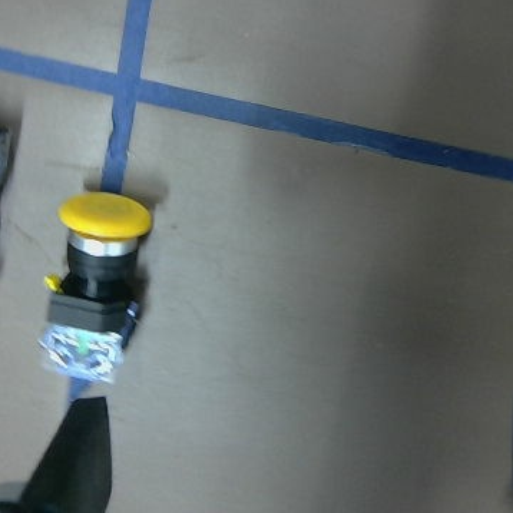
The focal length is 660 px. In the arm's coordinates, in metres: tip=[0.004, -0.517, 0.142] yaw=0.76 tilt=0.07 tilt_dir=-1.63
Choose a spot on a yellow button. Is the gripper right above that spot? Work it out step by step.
Yellow button: at (99, 215)
Spot straight below the gripper: (299, 246)
Gap right in the image ≈ -0.083 m
Gap up in the image ≈ 0.022 m
Image right, in the arm's axes = (cos(yaw), sin(yaw)) = (cos(0.76), sin(0.76)) = (0.725, 0.689)
Image up, in the arm's axes = (-sin(yaw), cos(yaw)) = (-0.689, 0.725)
Move = gap right × image right + gap up × image up = -0.083 × (0.725, 0.689) + 0.022 × (-0.689, 0.725) = (-0.075, -0.041) m
Goal = tip + move = (0.004, -0.517) + (-0.075, -0.041) = (-0.071, -0.558) m
Distance to move = √((-0.075)² + (-0.041)²) = 0.085 m
Lined up (within 0.02 m)? 0.085 ≥ 0.02, so no
